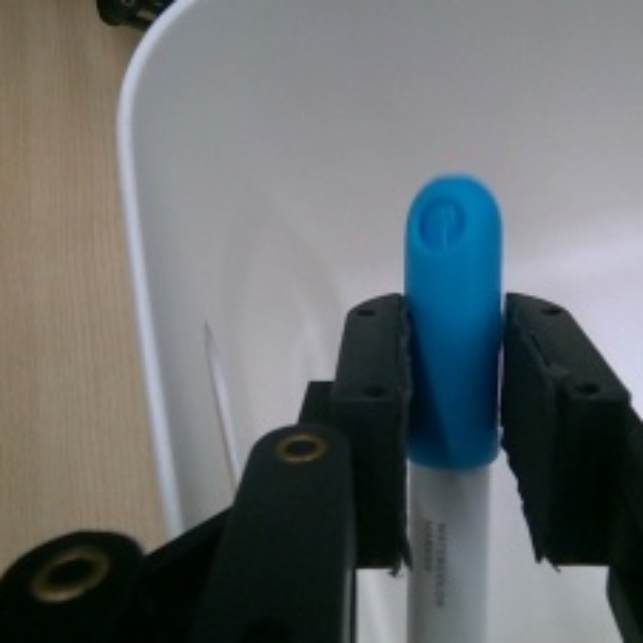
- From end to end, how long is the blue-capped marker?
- Around 4.5 centimeters
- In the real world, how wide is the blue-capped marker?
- Around 1.3 centimeters
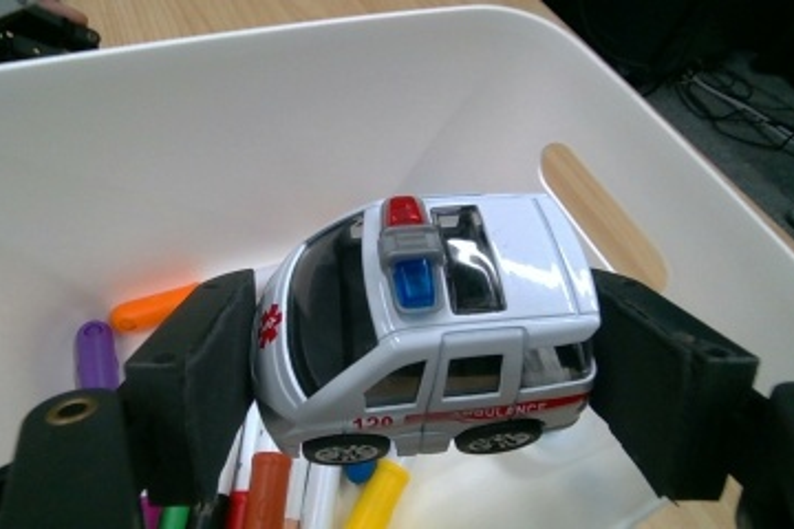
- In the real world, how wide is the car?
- Around 5.9 centimeters
